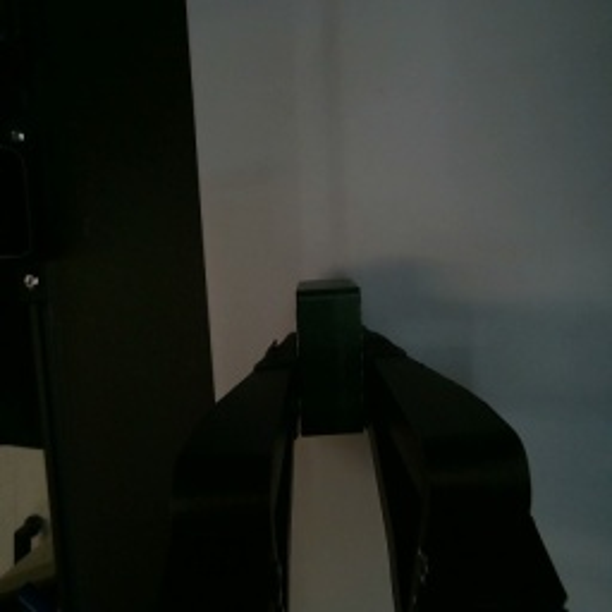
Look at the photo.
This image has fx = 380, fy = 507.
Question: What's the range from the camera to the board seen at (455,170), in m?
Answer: Approx. 0.146 meters

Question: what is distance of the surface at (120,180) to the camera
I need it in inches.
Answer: Approx. 7.2 inches

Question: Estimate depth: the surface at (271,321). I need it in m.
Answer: Approx. 0.169 meters

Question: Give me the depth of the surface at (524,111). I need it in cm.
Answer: Approx. 13.9 centimeters

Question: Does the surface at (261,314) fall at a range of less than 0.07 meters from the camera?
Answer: No

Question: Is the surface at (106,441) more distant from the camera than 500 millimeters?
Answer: No

